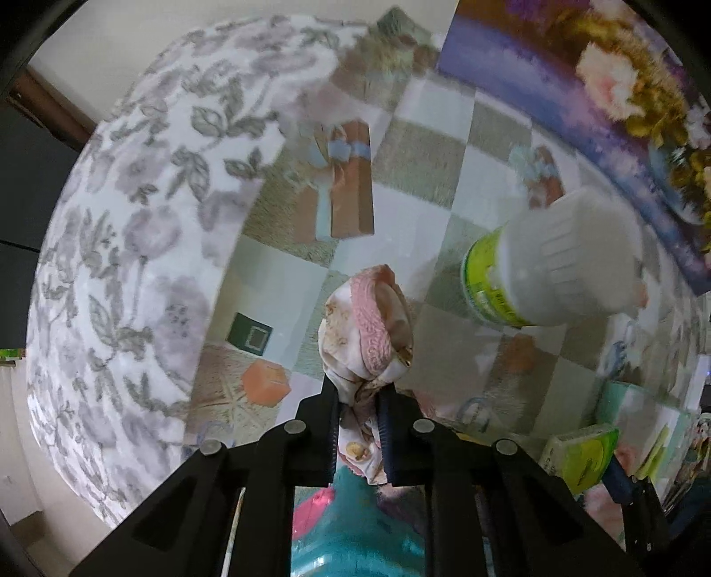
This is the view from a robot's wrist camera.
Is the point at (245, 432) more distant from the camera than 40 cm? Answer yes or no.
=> No.
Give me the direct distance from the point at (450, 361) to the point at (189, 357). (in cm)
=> Looks like 17.3 cm.
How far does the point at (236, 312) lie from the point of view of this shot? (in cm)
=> 15.1 cm, roughly.
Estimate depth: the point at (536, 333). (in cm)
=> It's 16.5 cm away.
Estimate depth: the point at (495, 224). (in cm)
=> It's roughly 16.8 cm from the lens.
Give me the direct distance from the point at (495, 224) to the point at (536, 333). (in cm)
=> It comes to 8.4 cm.
